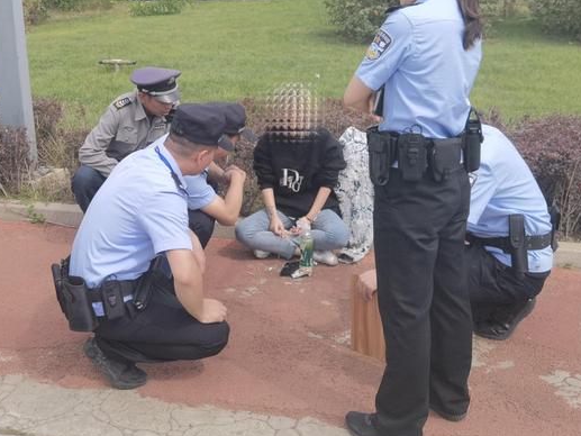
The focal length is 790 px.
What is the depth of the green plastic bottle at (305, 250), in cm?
434.0
